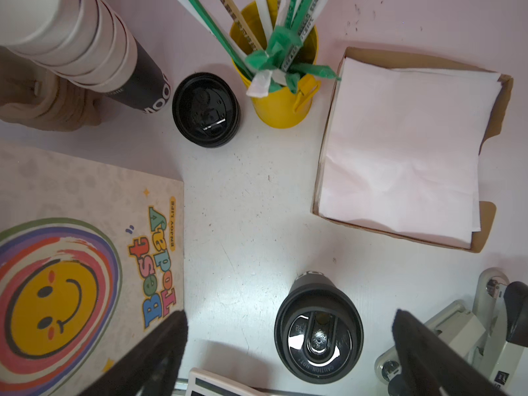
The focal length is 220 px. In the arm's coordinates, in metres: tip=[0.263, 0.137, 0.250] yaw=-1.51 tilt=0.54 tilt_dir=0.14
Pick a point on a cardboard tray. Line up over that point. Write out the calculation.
Cardboard tray: pixel (487, 218)
Where the gripper would land: (298, 246)
Error right in the image ≈ 0.237 m
Error up in the image ≈ 0.043 m
Image right, in the arm's axes = (cos(yaw), sin(yaw)) = (cos(-1.51), sin(-1.51)) = (0.061, -0.998)
Image up, in the arm's axes = (-sin(yaw), cos(yaw)) = (0.998, 0.061)
Move = error right · image right + error up · image up = 0.237 · (0.061, -0.998) + 0.043 · (0.998, 0.061) = (0.057, -0.234) m
Goal = tip + move = (0.263, 0.137) + (0.057, -0.234) = (0.320, -0.097) m
Distance to move = √(0.057² + (-0.234)²) = 0.241 m
Lined up before moving (within 0.02 m)? 0.241 ≥ 0.02, so no
